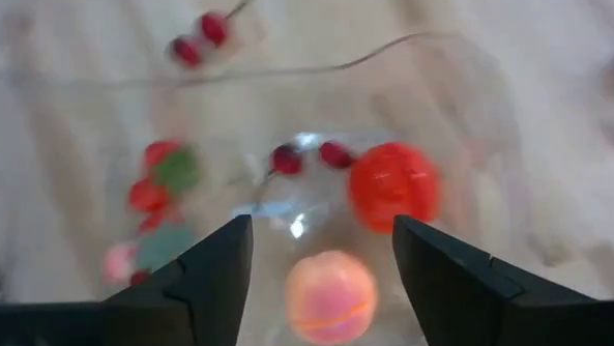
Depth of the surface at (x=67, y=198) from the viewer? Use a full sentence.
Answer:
Looking through the camera, the surface at (x=67, y=198) is about 261 mm away.
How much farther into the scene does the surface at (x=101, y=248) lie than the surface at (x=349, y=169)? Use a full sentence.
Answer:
Depth-wise, the surface at (x=101, y=248) exceeds the surface at (x=349, y=169) by 45 mm.
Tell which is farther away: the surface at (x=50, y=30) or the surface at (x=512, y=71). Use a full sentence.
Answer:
Of the surface at (x=50, y=30) and the surface at (x=512, y=71), the more distant from the viewpoint is the surface at (x=50, y=30).
